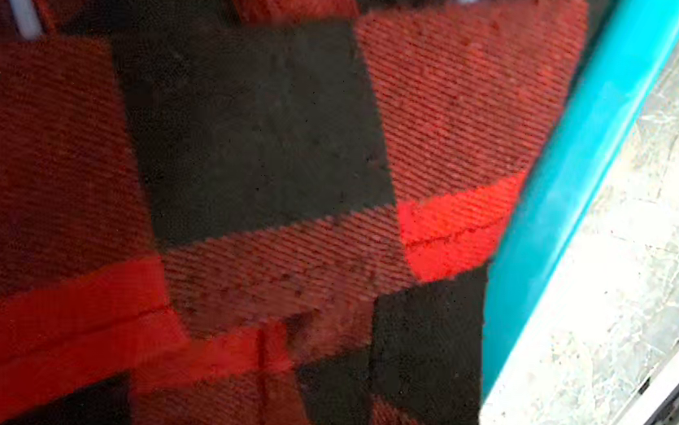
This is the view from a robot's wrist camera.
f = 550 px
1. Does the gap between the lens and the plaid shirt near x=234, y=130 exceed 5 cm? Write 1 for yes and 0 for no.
1
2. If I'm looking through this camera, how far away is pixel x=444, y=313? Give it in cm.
roughly 10.9 cm
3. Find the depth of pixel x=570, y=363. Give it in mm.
roughly 213 mm
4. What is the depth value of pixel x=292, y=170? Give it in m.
roughly 0.093 m
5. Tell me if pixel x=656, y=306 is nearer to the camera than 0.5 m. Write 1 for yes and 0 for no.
1
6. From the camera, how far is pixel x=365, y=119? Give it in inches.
roughly 3.6 in
